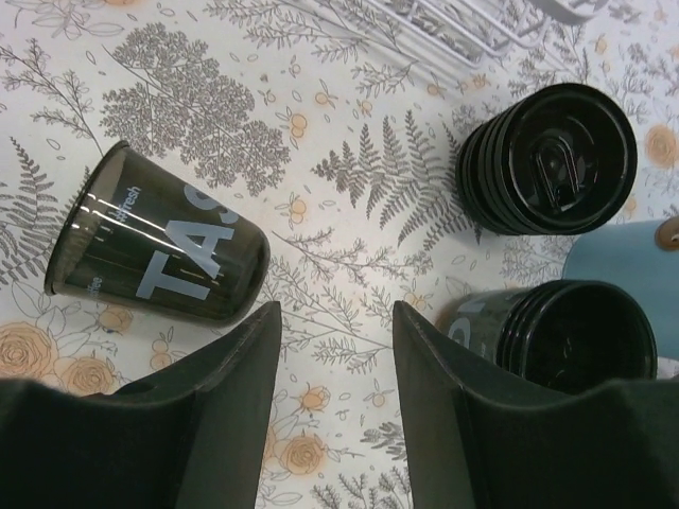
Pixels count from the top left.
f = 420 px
Q: Please tell me the depth of the spot at (373, 466) as seen from the camera. Give it in mm. No need to be exact. Digits only.
A: 300
Q: For this image, is the camera closer to the spot at (647, 80) or not, when compared with the spot at (244, 175)?
A: no
Q: How far would I have to move to get from the spot at (244, 175) to the spot at (647, 80) in a straight line? Give it in mm. No need to be exact. Digits only.
A: 370
Q: Checking: how far is the spot at (441, 337) from my camera right now? Give it in mm. No need to be exact. Digits only.
A: 107
Q: I'd like the distance from the camera to the spot at (360, 165). Give it in mm. No need to be exact. Digits only.
A: 302
Q: Does the spot at (442, 267) or the spot at (488, 319) sit farther from the camera?
A: spot at (442, 267)
Q: Find the real distance, not the image one, between the spot at (442, 267) and the spot at (373, 466). Give it in mm. No need to be exact. Digits only.
A: 154
